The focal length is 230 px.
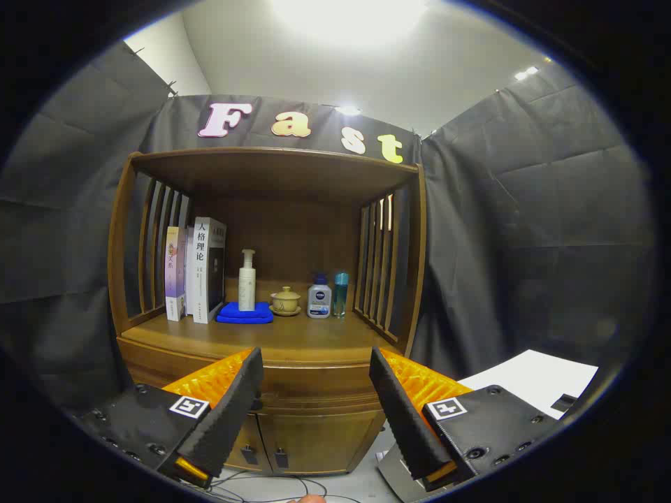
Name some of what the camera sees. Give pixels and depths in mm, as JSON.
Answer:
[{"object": "tabletop", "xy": [305, 344], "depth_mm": 398}, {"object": "cabinet", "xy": [318, 418], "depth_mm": 300}, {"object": "drawer", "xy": [311, 381], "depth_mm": 304}]

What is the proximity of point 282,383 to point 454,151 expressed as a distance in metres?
1.472

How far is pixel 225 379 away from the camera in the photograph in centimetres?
9.0

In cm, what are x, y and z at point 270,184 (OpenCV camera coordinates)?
(-14.8, -17.9, 49.6)

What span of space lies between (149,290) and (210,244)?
19.5 centimetres

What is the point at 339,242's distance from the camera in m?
0.697

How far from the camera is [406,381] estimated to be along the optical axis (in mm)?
94

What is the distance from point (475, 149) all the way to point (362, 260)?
39.56 inches

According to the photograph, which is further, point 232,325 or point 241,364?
point 232,325

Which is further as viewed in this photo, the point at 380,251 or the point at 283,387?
the point at 380,251

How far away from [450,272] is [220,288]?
3.263 ft

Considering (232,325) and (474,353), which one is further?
(474,353)

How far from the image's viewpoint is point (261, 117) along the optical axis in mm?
990

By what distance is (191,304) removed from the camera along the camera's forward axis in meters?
0.443

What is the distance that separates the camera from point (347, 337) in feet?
1.490

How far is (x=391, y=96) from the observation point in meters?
1.230

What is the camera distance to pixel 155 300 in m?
0.399

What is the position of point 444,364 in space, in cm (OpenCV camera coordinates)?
(53.9, 61.8, 89.3)
